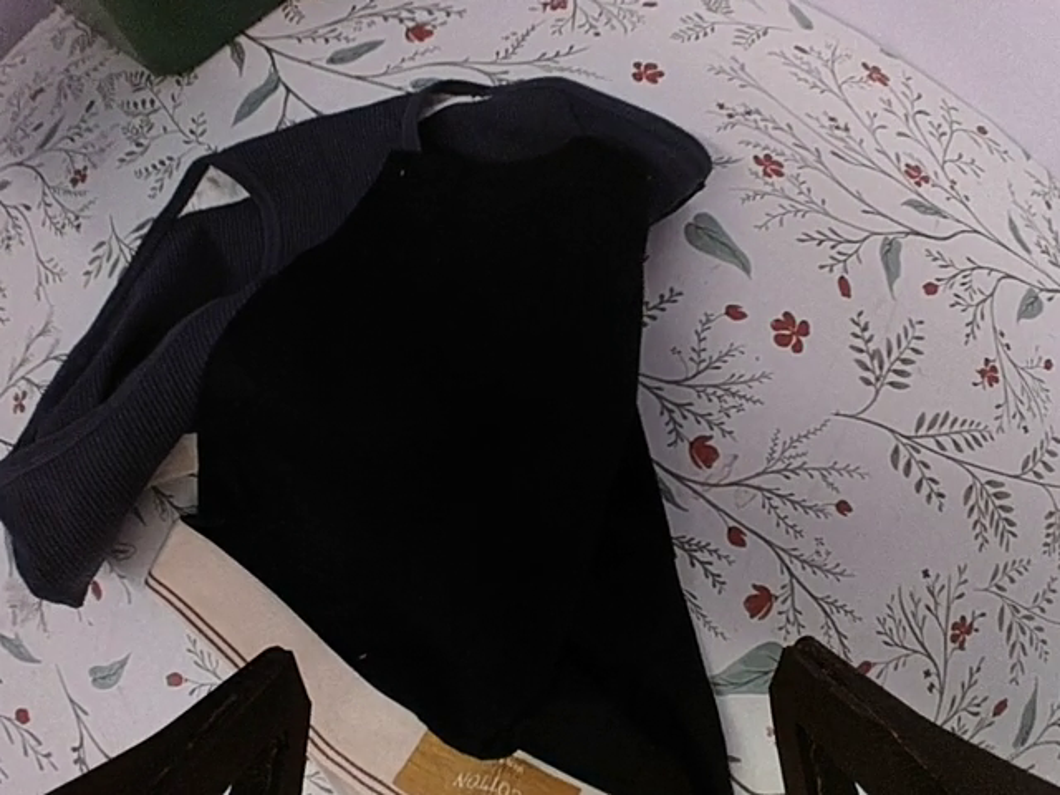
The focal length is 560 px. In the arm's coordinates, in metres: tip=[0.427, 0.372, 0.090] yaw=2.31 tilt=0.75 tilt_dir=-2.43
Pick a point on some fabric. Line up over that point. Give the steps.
Fabric: at (532, 630)
Going straight down, the gripper lands at: (535, 644)
Offset right in the image ≈ -0.001 m
Offset up in the image ≈ 0.005 m
Image right, in the arm's axes = (cos(yaw), sin(yaw)) = (cos(2.31), sin(2.31)) = (-0.674, 0.739)
Image up, in the arm's axes = (-sin(yaw), cos(yaw)) = (-0.739, -0.674)
Move = offset right × image right + offset up × image up = -0.001 × (-0.674, 0.739) + 0.005 × (-0.739, -0.674) = (-0.003, -0.004) m
Target = tip + move = (0.427, 0.372) + (-0.003, -0.004) = (0.424, 0.368) m
Length of the move = √((-0.003)² + (-0.004)²) = 0.005 m
Lined up to begin with (within 0.02 m)? 0.005 < 0.02, so yes
